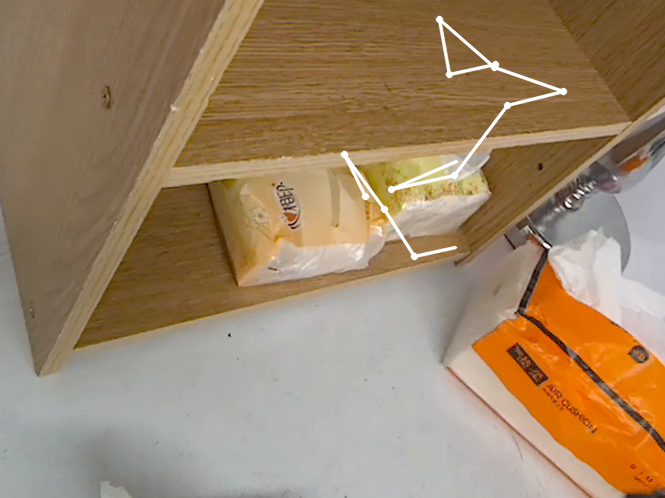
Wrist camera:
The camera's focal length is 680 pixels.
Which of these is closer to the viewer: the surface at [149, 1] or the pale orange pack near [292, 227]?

The surface at [149, 1]

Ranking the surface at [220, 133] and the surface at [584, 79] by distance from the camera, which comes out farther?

The surface at [584, 79]

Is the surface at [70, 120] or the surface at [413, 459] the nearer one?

The surface at [70, 120]

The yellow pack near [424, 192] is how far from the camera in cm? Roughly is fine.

44 cm

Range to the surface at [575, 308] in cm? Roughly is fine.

45 cm

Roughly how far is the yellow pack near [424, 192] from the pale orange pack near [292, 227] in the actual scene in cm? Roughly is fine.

11 cm

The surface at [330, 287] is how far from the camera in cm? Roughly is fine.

44 cm

